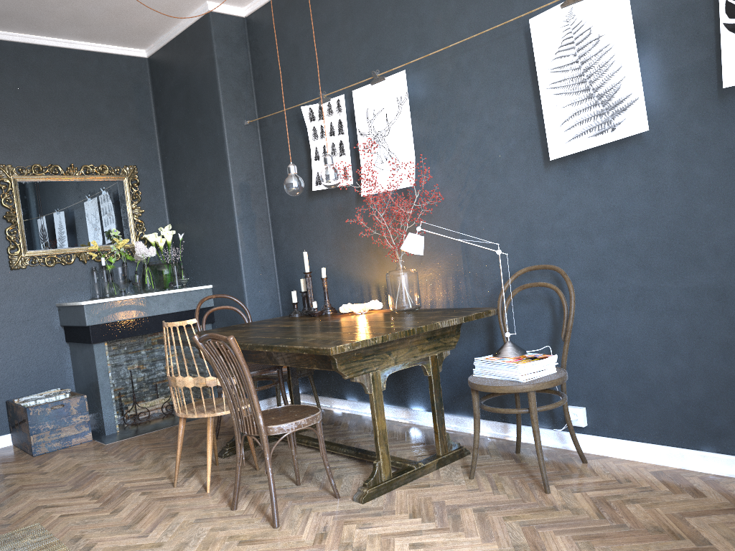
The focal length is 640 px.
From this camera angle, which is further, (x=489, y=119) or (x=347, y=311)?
(x=347, y=311)

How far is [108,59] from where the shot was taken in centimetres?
520

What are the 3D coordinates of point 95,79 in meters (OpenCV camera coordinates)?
(-2.19, -1.66, 5.13)

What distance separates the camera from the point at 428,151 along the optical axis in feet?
11.9

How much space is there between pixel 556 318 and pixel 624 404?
0.51 m

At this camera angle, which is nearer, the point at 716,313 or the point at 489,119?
the point at 716,313

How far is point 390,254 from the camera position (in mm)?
3938

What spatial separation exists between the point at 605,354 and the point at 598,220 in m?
0.62

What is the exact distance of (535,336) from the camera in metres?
3.23

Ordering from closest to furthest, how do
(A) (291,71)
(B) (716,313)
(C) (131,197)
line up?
(B) (716,313) → (A) (291,71) → (C) (131,197)

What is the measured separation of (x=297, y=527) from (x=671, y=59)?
7.99 ft

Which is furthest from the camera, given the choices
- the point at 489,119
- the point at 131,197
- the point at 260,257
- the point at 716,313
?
the point at 131,197

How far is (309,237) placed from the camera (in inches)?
178

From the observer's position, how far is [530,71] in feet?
10.1

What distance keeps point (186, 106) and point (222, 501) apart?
3259 mm

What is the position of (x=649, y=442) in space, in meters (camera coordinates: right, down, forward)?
(1.27, 0.70, 2.85)

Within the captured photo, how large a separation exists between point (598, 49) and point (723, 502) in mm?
1875

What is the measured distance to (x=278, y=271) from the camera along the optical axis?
192 inches

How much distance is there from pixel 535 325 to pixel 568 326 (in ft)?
1.17

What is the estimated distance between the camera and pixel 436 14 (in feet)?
11.3

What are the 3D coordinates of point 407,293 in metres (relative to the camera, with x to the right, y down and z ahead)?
(0.22, 0.04, 3.46)

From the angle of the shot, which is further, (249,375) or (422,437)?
(422,437)

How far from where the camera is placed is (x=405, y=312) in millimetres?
3489
